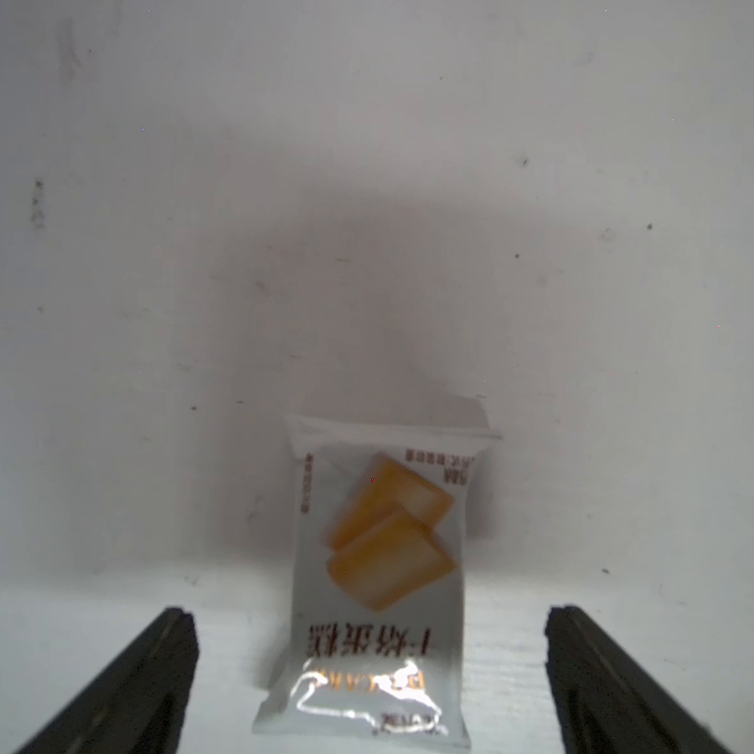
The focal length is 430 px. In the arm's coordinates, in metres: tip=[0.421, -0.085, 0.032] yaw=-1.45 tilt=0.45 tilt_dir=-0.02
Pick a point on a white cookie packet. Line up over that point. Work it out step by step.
White cookie packet: pixel (369, 678)
Where the gripper would land: (372, 611)
Offset right in the image ≈ -0.001 m
Offset up in the image ≈ -0.015 m
Image right, in the arm's axes = (cos(yaw), sin(yaw)) = (cos(-1.45), sin(-1.45)) = (0.121, -0.993)
Image up, in the arm's axes = (-sin(yaw), cos(yaw)) = (0.993, 0.121)
Move = offset right × image right + offset up × image up = -0.001 × (0.121, -0.993) + (-0.015) × (0.993, 0.121) = (-0.015, -0.001) m
Target = tip + move = (0.421, -0.085) + (-0.015, -0.001) = (0.406, -0.086) m
Length of the move = √((-0.015)² + (-0.001)²) = 0.015 m
Lined up to begin with (within 0.02 m)? 0.015 < 0.02, so yes
